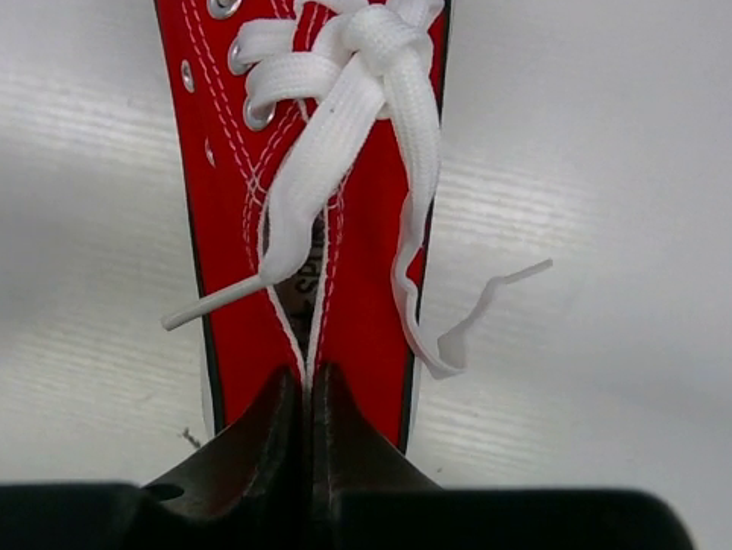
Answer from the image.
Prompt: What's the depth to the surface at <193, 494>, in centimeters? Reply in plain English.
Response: Seen from the camera, the surface at <193, 494> lies at a depth of 6.9 cm.

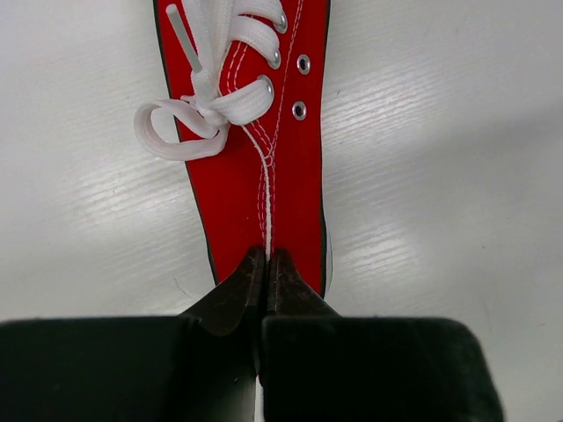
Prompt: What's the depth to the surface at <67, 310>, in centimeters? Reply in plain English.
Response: Seen from the camera, the surface at <67, 310> lies at a depth of 21.6 cm.

